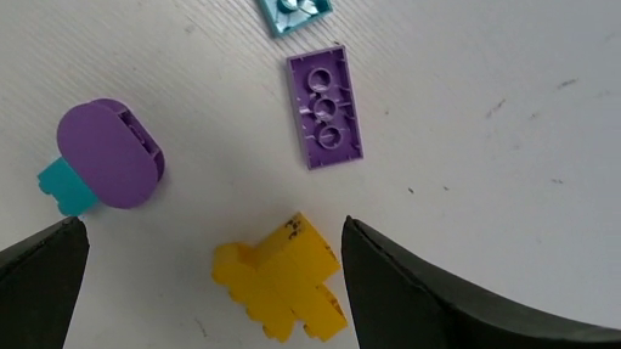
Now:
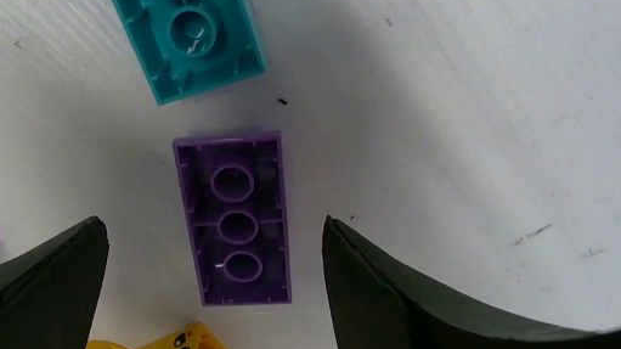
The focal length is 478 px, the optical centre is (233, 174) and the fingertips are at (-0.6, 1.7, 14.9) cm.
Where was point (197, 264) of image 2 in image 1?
[303, 141]
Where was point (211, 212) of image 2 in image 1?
[308, 102]
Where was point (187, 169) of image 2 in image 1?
[296, 74]
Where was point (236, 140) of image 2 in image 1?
[321, 52]
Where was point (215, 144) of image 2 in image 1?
[311, 55]
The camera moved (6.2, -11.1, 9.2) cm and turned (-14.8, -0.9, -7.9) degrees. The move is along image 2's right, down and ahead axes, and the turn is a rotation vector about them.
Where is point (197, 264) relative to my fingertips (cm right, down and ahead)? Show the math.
In image 1: (303, 141)
Lens distortion: small
With the camera's turn undone = (303, 141) rotated by (14.8, 0.9, 7.9) degrees = (327, 23)
Shift in y = 23 - 264 = -241 px
Pixels from centre = 23 - 174 = -151 px
Depth = (focal length × move down - pixels from centre × move ahead) / shift = (478 × (-11.1) - (-151) × 9.2) / (-241) = (-5305.8 - (-1389.2)) / (-241) = -3916.6 / (-241) = 16.3 cm
Right of the camera = (x - centre x) × depth / focal length = (197 - 233) × 16.3 / 478 = -1.2 cm
Down from the camera = (y - centre y) × depth / focal length = (264 - 174) × 16.3 / 478 = 3.1 cm
From the fingertips = (right, down, depth) - fingertips = (-1.2, 3.1, 16.3) - (-0.6, 1.7, 14.9) = (-0.6, 1.4, 1.4) cm
If I closed now, would that point be between the fingertips? no
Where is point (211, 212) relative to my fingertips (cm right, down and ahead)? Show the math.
In image 1: (308, 102)
Lens distortion: small
With the camera's turn undone = (308, 102) rotated by (14.8, 0.9, 7.9) degrees = (340, -20)
Shift in y = -20 - 212 = -232 px
Pixels from centre = -20 - 174 = -194 px
Depth = (focal length × move down - pixels from centre × move ahead) / shift = (478 × (-11.1) - (-194) × 9.2) / (-232) = (-5305.8 - (-1784.8)) / (-232) = -3521 / (-232) = 15.2 cm
Right of the camera = (x - centre x) × depth / focal length = (211 - 233) × 15.2 / 478 = -0.7 cm
Down from the camera = (y - centre y) × depth / focal length = (212 - 174) × 15.2 / 478 = 1.2 cm
From the fingertips = (right, down, depth) - fingertips = (-0.7, 1.2, 15.2) - (-0.6, 1.7, 14.9) = (-0.1, -0.5, 0.3) cm
If I closed now, would that point be between the fingertips? maybe
